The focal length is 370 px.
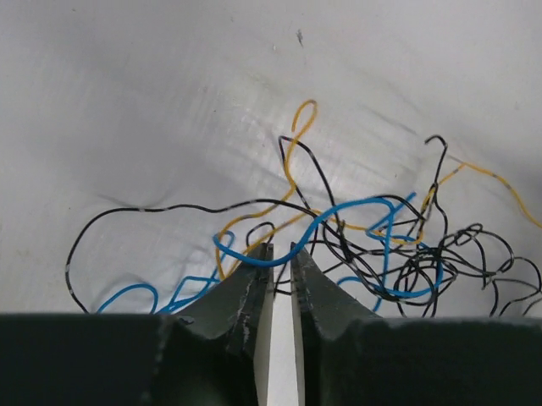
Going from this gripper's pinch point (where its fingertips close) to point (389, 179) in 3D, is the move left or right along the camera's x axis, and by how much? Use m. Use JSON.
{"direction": "right", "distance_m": 0.064}

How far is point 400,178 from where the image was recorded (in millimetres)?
209

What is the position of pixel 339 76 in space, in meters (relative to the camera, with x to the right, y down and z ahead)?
(0.034, -0.064, 0.186)

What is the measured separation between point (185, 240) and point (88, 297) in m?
0.06

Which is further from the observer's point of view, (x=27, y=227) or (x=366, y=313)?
(x=27, y=227)

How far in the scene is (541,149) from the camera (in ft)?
0.74

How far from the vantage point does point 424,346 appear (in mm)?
32

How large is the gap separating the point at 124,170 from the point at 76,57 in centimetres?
5.2

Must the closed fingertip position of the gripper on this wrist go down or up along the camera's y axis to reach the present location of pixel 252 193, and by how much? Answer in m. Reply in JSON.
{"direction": "up", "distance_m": 0.024}

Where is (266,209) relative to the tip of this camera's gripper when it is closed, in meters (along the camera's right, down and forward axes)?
(-0.006, -0.016, 0.048)

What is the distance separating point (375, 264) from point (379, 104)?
93 mm

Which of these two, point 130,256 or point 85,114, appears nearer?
point 85,114

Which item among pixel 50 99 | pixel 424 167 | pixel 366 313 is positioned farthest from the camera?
pixel 424 167

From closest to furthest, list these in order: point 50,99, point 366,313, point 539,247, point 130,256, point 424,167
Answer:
point 366,313
point 50,99
point 130,256
point 424,167
point 539,247

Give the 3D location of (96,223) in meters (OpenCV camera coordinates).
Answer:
(-0.085, 0.010, 0.182)

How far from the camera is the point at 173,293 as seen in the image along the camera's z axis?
0.20m

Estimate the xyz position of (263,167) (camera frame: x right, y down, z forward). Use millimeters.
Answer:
(-4, -18, 191)

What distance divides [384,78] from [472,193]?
9.3cm

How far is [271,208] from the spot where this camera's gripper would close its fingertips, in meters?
0.05

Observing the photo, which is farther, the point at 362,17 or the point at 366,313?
the point at 362,17

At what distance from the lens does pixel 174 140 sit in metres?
0.18

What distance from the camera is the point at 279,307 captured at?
0.22 metres

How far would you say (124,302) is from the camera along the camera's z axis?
19.6 cm

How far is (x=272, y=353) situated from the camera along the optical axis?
223 millimetres

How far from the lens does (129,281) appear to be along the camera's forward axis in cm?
19.3

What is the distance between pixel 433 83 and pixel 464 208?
0.261 feet

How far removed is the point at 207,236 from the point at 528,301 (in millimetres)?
233
